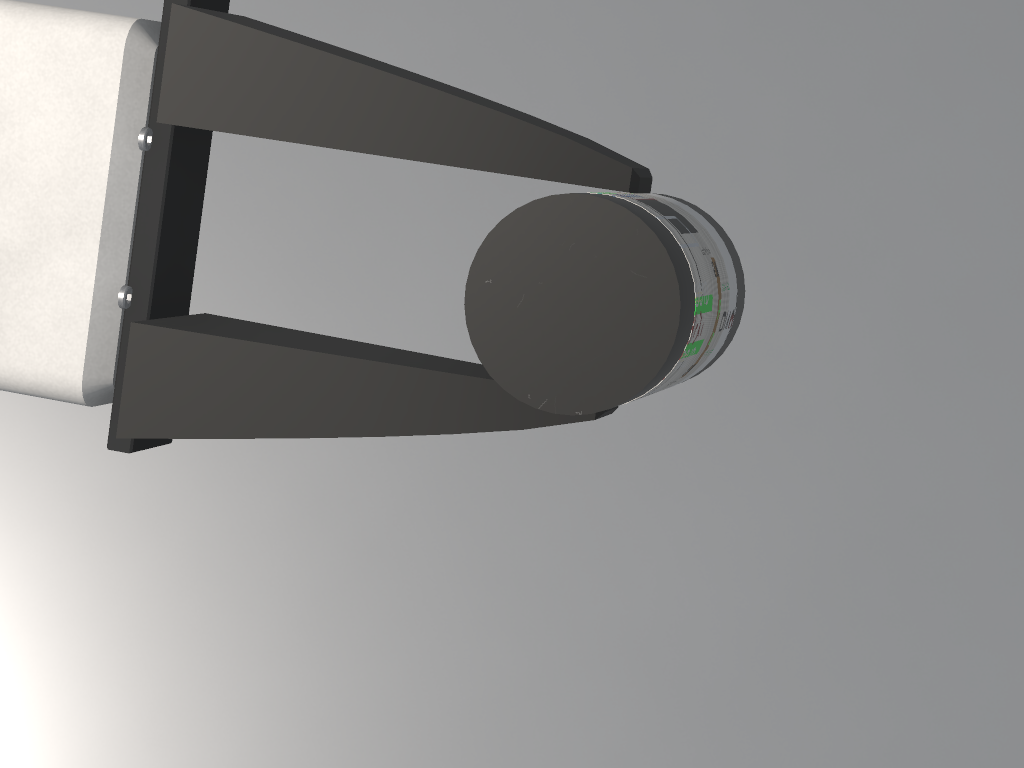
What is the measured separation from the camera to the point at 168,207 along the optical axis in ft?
1.842

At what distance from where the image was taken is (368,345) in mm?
574

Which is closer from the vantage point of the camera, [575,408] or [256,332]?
[575,408]

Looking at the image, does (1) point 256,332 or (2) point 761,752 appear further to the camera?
(2) point 761,752

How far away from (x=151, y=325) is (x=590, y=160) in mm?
99

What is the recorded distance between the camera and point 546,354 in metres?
0.498

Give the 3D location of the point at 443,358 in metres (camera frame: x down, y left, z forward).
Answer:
(-0.006, 0.015, 0.570)

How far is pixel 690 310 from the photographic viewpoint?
501 millimetres

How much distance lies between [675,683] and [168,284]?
202 mm

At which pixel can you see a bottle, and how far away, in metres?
(602, 299), 0.494 metres

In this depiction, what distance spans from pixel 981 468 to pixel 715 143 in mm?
119

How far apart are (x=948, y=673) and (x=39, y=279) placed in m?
0.275

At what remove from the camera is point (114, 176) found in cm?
55.6

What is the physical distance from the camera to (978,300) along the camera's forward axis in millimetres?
728

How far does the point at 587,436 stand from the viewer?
2.357 feet

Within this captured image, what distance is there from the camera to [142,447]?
570 millimetres

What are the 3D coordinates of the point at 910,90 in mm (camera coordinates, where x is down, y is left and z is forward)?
(-84, -114, 748)

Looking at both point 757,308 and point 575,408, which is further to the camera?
point 757,308
